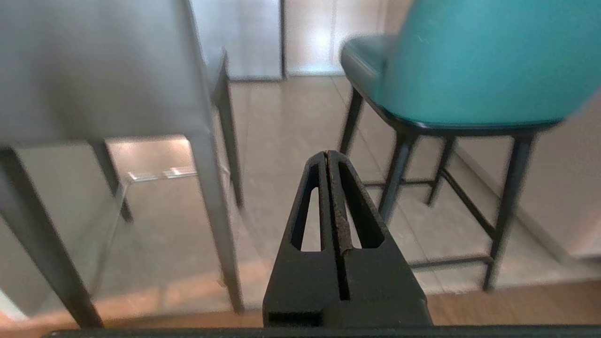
What's the distance to the surface at column 262, row 265 from the camera position?
A. 196 cm B. 95 cm C. 137 cm
Answer:
B
What's the camera's distance to the surface at column 125, row 217?
A. 106 cm B. 182 cm C. 311 cm
Answer:
A
how about the surface at column 227, row 38, is it farther than 100 cm from the camera
A. No B. Yes
Answer:
B
For this photo, is the surface at column 29, row 27 or the surface at column 330, row 120 closer to the camera?
A. the surface at column 29, row 27 B. the surface at column 330, row 120
Answer:
A
The surface at column 136, row 88 — depth?
A. 45 cm B. 30 cm
Answer:
A
distance camera the surface at column 68, row 60
A. 41 cm B. 17 cm C. 26 cm D. 63 cm
Answer:
A
I'd like to know the distance between the surface at column 125, row 217 and the surface at column 262, row 265.
A. 53 cm B. 260 cm C. 153 cm D. 90 cm
Answer:
A
